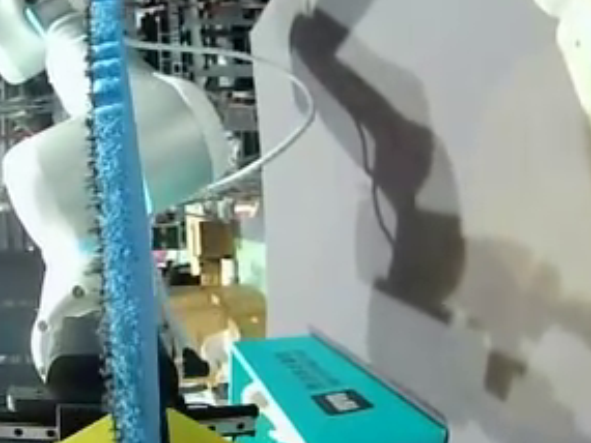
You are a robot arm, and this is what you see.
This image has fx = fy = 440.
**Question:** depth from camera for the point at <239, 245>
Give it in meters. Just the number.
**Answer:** 4.344

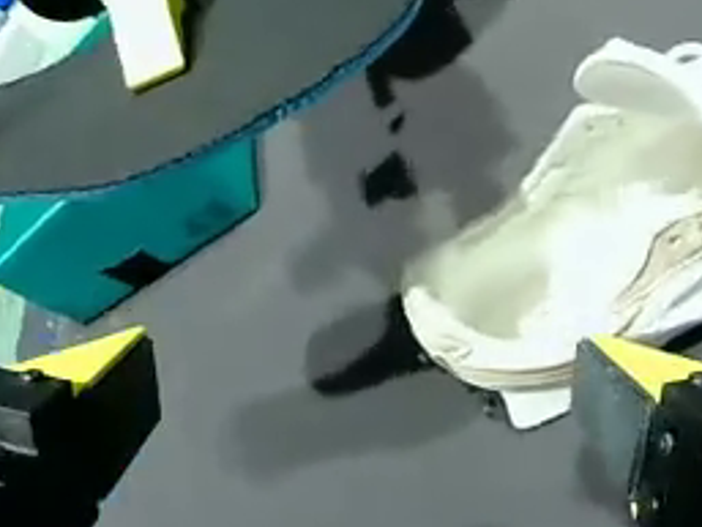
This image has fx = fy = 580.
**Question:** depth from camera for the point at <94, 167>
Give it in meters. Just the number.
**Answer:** 0.162

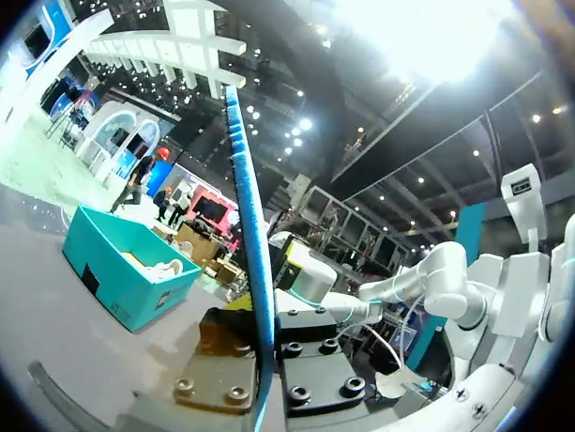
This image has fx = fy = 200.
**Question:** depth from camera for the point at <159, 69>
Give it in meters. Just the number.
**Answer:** 4.888

